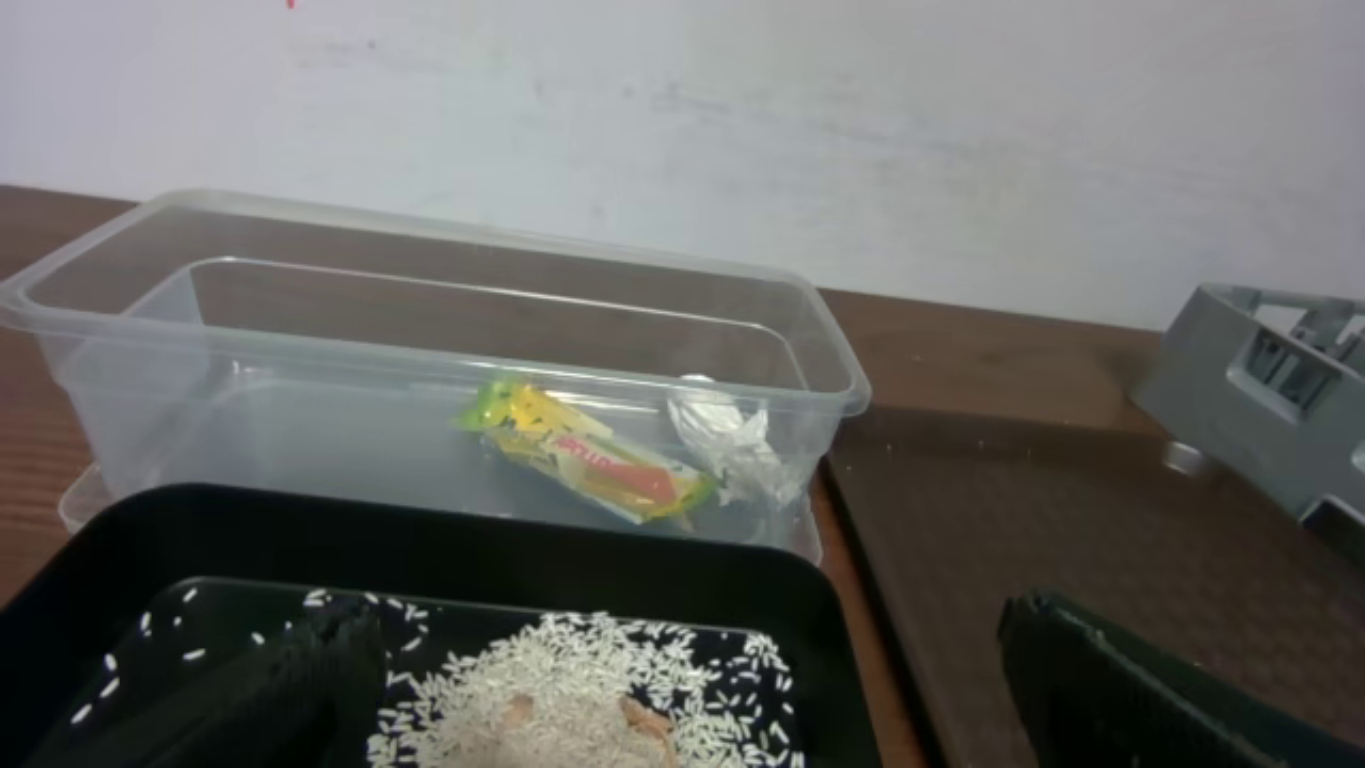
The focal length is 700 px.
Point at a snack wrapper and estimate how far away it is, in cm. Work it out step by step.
Location: (551, 438)
Edge pixels: (476, 400), (689, 508)
Apparent size = sqrt((689 - 476)^2 + (508 - 400)^2) = 239 px
True size ≈ 10.1 cm
Distance from the camera = focal length * true size / apparent size = 700 * 10.1 / 239 = 29.6 cm
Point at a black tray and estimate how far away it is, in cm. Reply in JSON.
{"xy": [252, 545], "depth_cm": 26.3}
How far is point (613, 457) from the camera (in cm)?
27.9
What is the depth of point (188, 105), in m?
0.504
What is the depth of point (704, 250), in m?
0.609
